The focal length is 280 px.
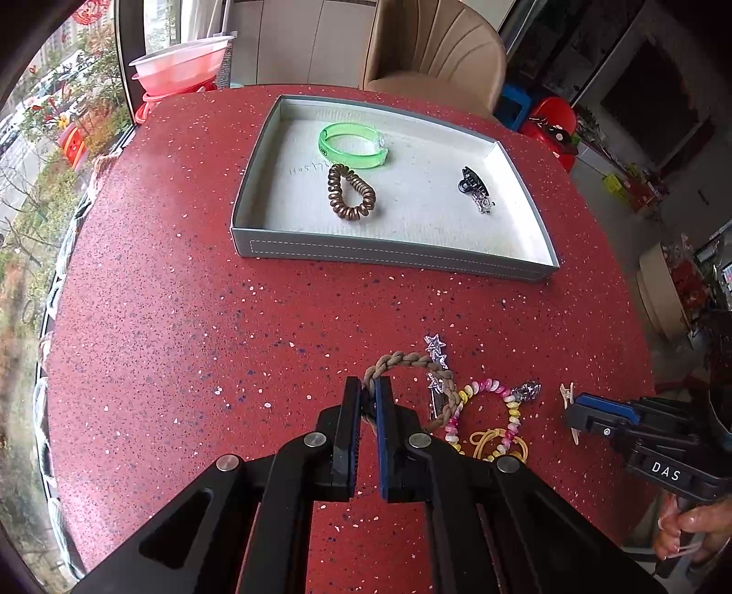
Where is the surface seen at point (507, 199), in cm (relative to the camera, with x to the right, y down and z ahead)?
(17.4, -14.2, 30.4)

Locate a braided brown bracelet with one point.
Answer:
[416, 361]

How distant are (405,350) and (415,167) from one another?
205mm

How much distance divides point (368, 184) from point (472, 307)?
0.489 ft

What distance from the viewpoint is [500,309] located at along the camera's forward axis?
0.782 ft

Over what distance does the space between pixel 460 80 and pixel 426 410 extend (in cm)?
113.8

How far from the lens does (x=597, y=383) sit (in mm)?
241

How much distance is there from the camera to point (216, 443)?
146 millimetres

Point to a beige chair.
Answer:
[435,55]

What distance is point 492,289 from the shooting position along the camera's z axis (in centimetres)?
24.4

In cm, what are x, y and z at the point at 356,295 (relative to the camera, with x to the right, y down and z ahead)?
(-1.0, -1.3, 20.9)

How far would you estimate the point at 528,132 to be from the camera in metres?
1.271

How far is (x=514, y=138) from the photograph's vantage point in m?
0.426

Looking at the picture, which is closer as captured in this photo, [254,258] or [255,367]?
[255,367]

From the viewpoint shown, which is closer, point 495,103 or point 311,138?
point 311,138

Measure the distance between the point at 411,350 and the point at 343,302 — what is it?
60mm

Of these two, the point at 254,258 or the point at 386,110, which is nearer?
the point at 254,258

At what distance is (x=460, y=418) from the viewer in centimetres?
19.1

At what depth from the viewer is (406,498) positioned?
0.063 metres

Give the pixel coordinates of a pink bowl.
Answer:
[179, 69]
